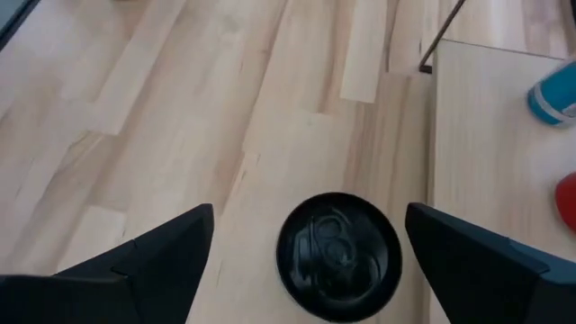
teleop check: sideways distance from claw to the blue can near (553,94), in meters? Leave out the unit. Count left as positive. -0.229
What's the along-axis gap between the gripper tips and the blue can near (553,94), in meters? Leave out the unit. 0.168
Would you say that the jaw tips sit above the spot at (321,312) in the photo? yes
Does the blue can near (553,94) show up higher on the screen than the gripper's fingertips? yes
